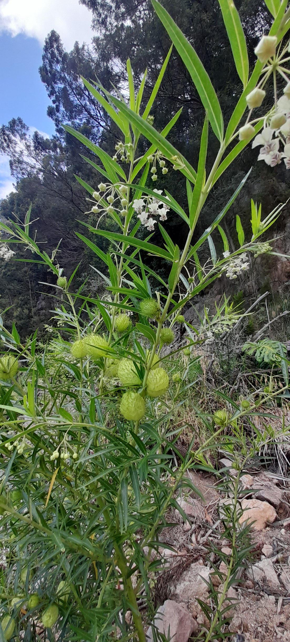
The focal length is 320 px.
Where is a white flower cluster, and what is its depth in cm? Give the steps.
Position in the image: (150, 210)
Opposite edges: (148, 230), (154, 189)
Size in pixels = sqrt((154 - 148)^2 + (230 - 189)^2) = 41 px
Physical size ≈ 5.5 cm
Distance = focal length * physical size / size in pixels = 320 * 5.5 / 41 = 42.9 cm
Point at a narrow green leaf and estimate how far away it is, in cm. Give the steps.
Position in the image: (199, 175)
Opposite edges: (191, 228), (207, 116)
Size in pixels = sqrt((207 - 191)^2 + (228 - 116)^2) = 113 px
Physical size ≈ 9.8 cm
Distance = focal length * physical size / size in pixels = 320 * 9.8 / 113 = 27.8 cm
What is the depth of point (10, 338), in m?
0.458
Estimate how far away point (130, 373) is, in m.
0.363
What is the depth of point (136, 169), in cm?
39.9
